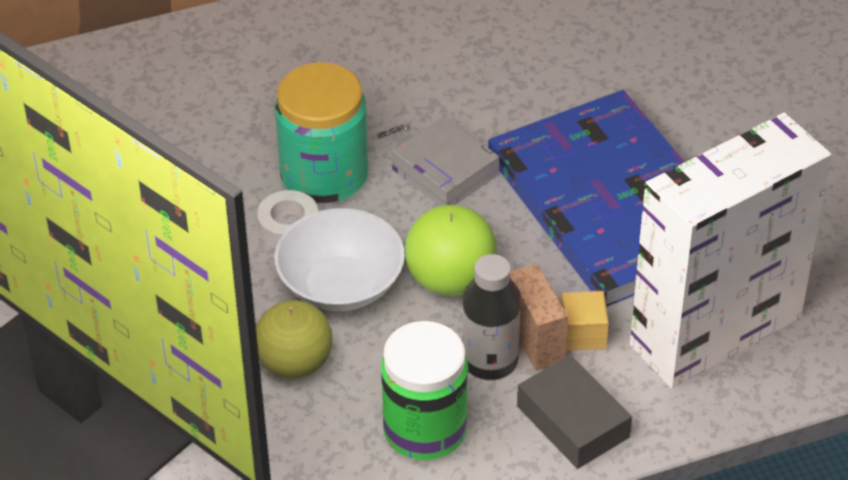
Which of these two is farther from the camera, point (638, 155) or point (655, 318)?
point (638, 155)

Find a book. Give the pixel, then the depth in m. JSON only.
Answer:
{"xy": [589, 184], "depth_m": 2.010}

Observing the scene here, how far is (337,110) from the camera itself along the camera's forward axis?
6.399 ft

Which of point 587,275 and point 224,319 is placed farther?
point 587,275

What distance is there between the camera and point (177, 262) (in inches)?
59.21

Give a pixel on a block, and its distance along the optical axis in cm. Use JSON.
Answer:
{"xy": [585, 320], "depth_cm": 187.5}

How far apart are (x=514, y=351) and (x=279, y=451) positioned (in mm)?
223

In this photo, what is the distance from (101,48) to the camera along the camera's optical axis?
2179 millimetres

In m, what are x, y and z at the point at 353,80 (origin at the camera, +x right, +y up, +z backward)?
(-0.065, 0.148, -1.978)

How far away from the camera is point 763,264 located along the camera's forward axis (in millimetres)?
1824

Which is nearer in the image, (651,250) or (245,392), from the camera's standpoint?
(245,392)

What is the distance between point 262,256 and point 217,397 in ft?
1.33

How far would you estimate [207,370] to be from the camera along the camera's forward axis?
1.57 m

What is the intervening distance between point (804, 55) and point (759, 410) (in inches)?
18.41

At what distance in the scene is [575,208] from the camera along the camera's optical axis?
1.99 m

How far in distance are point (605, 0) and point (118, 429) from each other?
72.8 centimetres

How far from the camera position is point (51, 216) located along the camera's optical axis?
1.60 metres

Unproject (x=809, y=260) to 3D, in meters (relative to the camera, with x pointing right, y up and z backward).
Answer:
(0.338, -0.018, -1.867)

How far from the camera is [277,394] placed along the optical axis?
1.87 metres
